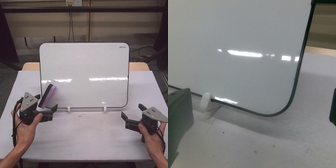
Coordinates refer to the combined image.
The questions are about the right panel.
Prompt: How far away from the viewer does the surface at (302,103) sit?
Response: Roughly 22.8 cm.

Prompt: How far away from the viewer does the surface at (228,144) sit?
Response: Roughly 17.3 cm.

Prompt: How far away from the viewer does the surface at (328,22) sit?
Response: Roughly 123.5 cm.

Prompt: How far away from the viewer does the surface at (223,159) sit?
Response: Roughly 15.9 cm.

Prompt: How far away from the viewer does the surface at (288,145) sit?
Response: Roughly 17.2 cm.

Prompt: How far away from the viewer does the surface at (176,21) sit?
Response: Roughly 23.6 cm.

